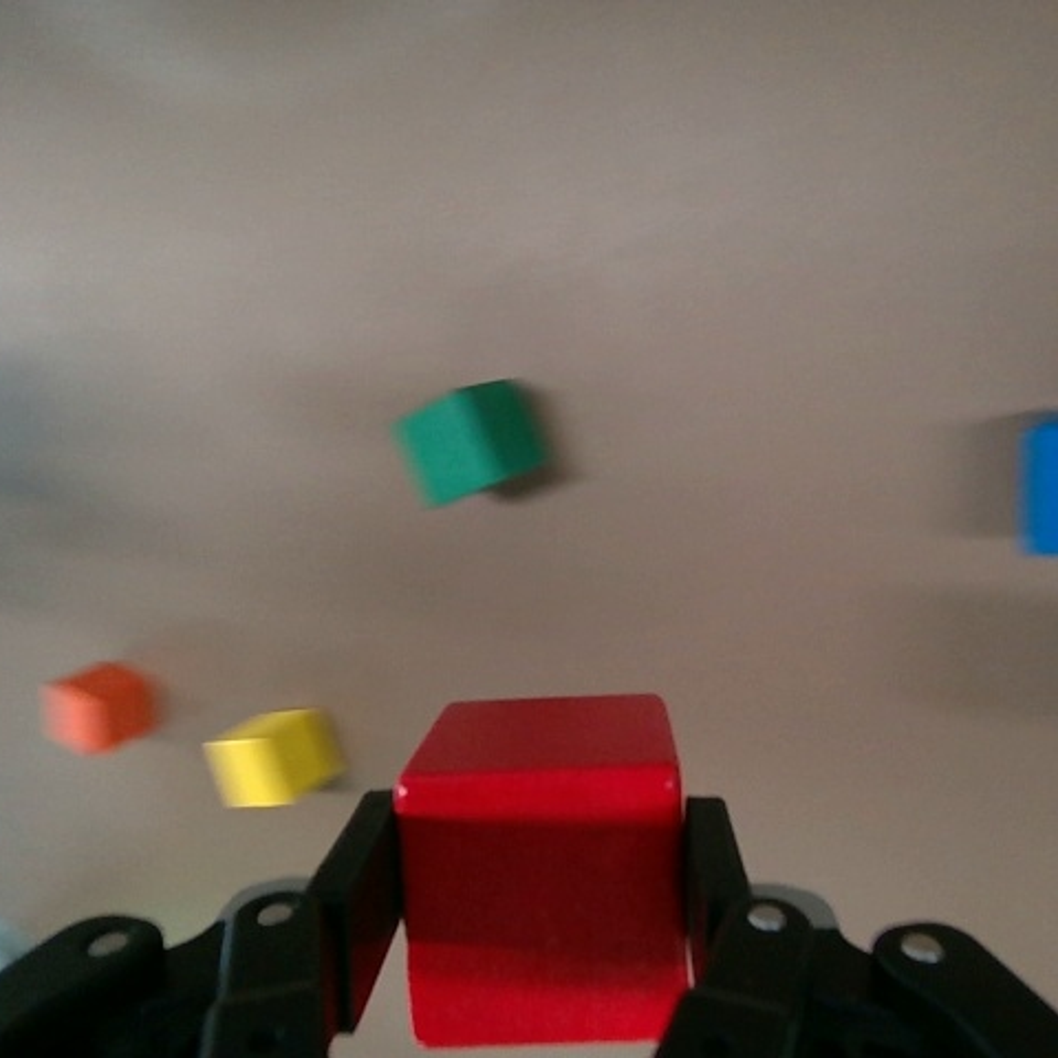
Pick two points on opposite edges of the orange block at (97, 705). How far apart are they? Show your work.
Actual size ≈ 6.8 cm
Edges: (84, 670), (114, 748)
Size in pixels = √((114 − 84)² + (748 − 670)²) = 84 px
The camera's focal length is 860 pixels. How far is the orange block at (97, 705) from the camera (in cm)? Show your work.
Distance from the camera = focal length × actual size / size in pixels = 860 × 6.8 / 84 = 69.6 cm
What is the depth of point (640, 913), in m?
0.15
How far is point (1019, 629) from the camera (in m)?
0.37
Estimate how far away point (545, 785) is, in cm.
14.5
